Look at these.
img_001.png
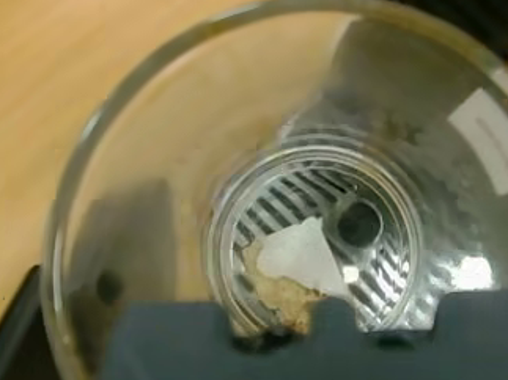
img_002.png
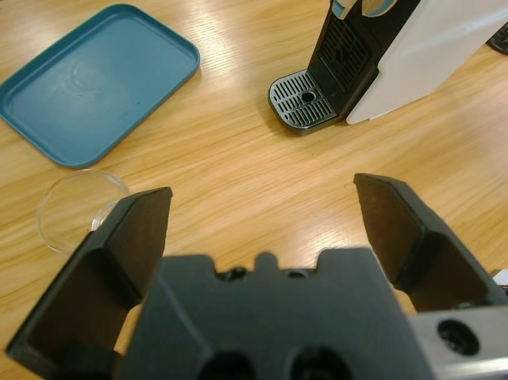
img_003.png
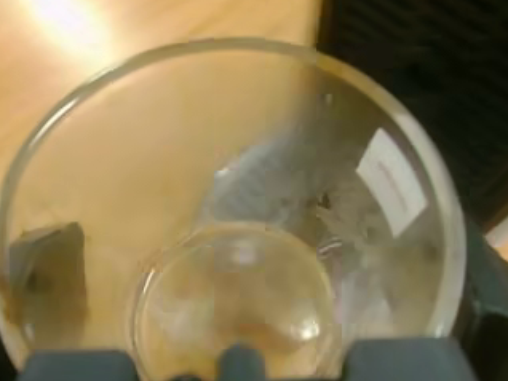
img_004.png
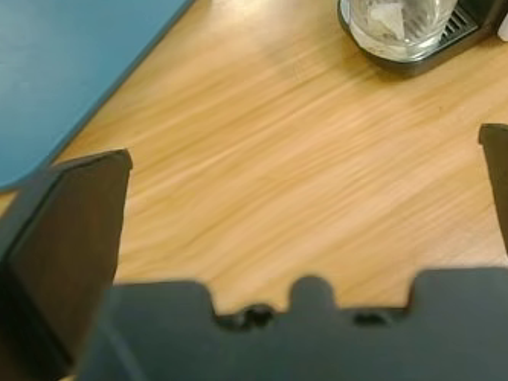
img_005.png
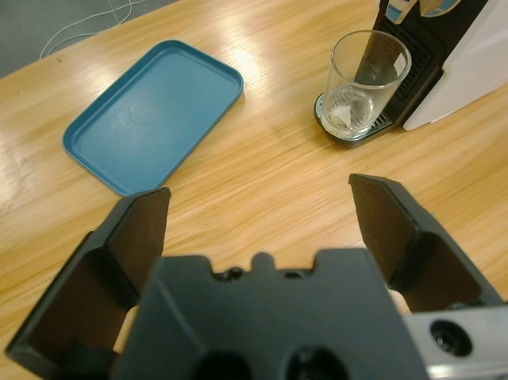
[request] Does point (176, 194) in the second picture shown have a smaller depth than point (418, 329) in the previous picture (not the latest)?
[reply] Nope.
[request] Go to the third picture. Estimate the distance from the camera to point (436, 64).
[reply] Approximately 136 mm.
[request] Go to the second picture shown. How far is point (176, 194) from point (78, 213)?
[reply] Approximately 108 mm.
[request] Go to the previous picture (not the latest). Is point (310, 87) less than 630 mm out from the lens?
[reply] Yep.
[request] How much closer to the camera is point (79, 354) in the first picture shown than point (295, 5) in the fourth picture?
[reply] 259 mm.
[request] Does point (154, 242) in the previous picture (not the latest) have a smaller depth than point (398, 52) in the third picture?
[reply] Nope.
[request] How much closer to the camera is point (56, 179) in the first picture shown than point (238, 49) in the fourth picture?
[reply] 158 mm.
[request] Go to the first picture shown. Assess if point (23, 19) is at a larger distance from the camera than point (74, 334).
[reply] Yep.
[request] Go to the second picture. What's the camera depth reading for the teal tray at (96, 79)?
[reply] Approximately 311 mm.
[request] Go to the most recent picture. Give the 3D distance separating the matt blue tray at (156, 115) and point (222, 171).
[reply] Approximately 133 mm.
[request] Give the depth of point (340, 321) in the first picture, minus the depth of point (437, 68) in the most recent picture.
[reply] -157 mm.
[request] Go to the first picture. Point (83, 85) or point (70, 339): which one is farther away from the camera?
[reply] Point (83, 85).
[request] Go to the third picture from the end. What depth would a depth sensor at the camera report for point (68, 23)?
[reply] Approximately 256 mm.
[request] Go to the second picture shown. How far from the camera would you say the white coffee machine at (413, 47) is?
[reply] Approximately 224 mm.
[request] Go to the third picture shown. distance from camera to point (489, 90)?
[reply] Approximately 129 mm.
